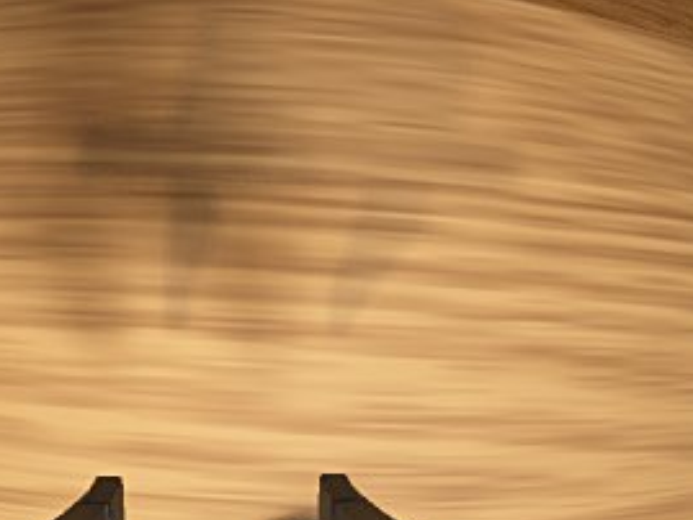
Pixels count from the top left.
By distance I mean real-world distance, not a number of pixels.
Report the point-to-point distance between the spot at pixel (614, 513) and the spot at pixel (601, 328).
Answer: roughly 75 millimetres
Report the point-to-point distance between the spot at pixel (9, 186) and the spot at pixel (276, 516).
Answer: roughly 144 millimetres
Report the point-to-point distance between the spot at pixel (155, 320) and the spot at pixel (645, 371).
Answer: roughly 180 millimetres
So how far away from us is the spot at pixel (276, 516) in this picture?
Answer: roughly 196 millimetres
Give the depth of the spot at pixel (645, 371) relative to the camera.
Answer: roughly 218 millimetres
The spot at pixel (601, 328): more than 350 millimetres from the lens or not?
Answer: no
